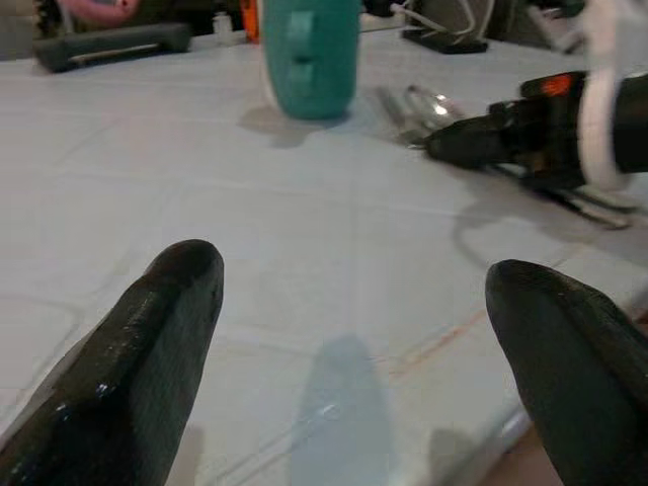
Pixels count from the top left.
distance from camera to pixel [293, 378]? Close to 5.5 in.
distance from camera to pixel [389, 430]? Close to 4.9 in.
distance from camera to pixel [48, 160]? Close to 11.4 in.
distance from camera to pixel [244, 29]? Close to 26.1 in.
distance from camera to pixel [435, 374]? Close to 5.5 in.
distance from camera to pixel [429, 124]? Close to 12.3 in.
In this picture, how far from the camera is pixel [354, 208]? It's roughly 9.0 in from the lens.
